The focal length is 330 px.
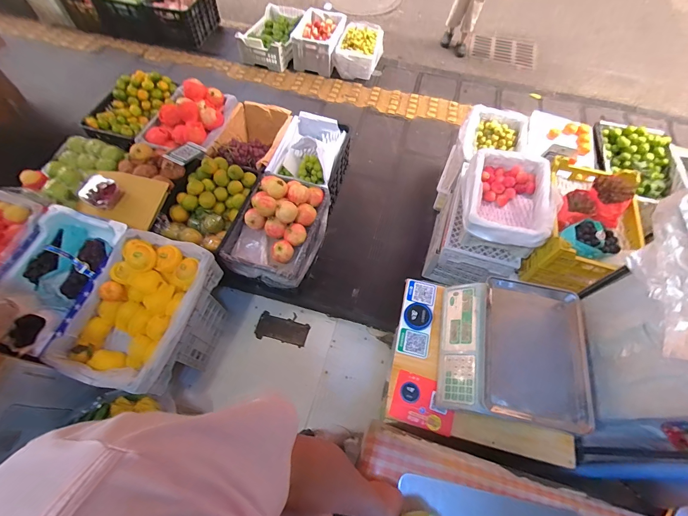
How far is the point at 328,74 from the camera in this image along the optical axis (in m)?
2.490

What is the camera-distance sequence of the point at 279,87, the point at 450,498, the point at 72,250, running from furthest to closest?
1. the point at 279,87
2. the point at 72,250
3. the point at 450,498

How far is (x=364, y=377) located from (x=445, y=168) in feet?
3.937

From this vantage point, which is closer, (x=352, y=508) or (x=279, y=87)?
(x=352, y=508)

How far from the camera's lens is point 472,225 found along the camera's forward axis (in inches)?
46.76

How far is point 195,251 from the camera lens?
3.957 ft

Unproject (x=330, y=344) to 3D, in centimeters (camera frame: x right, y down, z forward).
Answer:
(-6.3, 42.0, 159.0)

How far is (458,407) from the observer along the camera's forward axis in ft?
2.572

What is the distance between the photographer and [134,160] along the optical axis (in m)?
1.495

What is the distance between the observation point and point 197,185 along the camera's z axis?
1491mm

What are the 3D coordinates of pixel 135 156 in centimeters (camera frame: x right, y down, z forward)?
(-94.2, -45.8, 147.3)

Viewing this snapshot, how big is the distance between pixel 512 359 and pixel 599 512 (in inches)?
11.54

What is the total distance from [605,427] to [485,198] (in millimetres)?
825

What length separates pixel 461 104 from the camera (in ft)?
7.867

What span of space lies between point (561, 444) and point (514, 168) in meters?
0.978

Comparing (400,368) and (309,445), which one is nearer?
(309,445)

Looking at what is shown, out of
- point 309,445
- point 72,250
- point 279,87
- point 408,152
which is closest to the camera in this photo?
point 309,445

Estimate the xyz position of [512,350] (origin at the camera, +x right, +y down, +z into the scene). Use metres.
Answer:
(0.403, 0.222, 0.780)

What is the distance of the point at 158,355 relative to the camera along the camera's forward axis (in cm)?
107.0

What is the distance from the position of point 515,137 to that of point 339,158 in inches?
36.34

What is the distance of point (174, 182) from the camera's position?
1.479 meters

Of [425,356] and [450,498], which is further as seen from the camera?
[425,356]

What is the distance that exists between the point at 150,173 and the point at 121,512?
5.384ft
